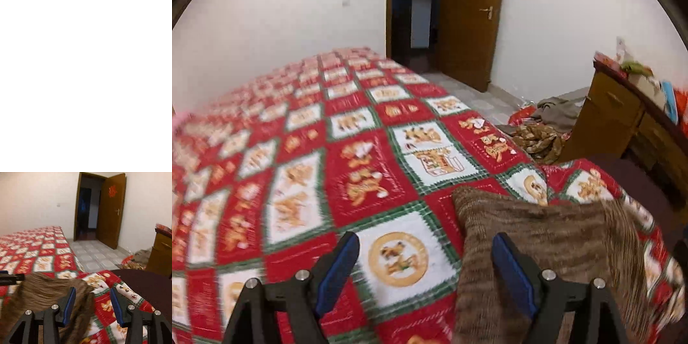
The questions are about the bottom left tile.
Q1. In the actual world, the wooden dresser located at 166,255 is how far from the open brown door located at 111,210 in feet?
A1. around 6.1 feet

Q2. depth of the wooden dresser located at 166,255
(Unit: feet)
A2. around 2.0 feet

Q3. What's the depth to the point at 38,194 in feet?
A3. around 5.3 feet

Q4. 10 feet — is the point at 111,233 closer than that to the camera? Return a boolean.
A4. true

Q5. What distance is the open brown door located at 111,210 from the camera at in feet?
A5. around 6.7 feet

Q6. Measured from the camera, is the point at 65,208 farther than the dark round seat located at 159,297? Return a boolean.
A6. true

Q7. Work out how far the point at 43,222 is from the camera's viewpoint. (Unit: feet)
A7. around 6.5 feet

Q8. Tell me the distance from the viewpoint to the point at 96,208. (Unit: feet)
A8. around 12.5 feet

